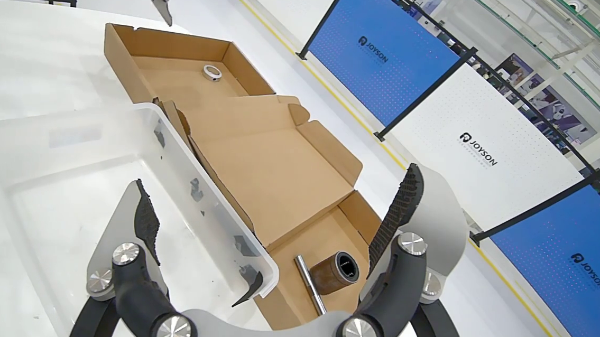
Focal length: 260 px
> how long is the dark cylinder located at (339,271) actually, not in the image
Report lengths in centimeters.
Around 7.5 centimeters long.
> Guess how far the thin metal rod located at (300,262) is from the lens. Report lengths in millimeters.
432 millimeters from the camera.
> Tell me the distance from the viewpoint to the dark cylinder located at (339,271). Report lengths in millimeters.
Approximately 383 millimeters.
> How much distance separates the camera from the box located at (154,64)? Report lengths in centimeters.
The camera is 57.4 centimeters from the box located at (154,64).
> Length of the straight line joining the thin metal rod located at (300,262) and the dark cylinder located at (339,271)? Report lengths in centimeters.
Just about 7.4 centimeters.
